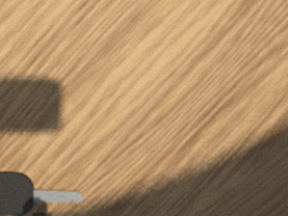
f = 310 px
Query: What's the spatial distance between the point at (227,20) and the key at (22,193)?
Result: ~0.147 meters
Query: please estimate depth for the point at (123,145)
Result: ~0.166 meters
Query: How far away from the viewer does the key at (22,193) sit?
Result: ~0.155 meters
Query: Distance of the point at (227,20) from the lens?
Result: ~0.167 meters
Query: What distance separates the point at (166,170) from the camera?
Result: ~0.175 meters
